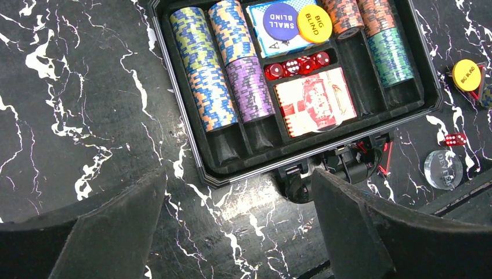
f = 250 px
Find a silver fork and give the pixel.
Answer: not in this picture
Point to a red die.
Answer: x=454, y=140
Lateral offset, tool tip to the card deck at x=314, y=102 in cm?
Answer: right 8.8 cm
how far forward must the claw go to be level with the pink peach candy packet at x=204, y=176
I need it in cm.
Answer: not in view
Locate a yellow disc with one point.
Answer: x=314, y=24
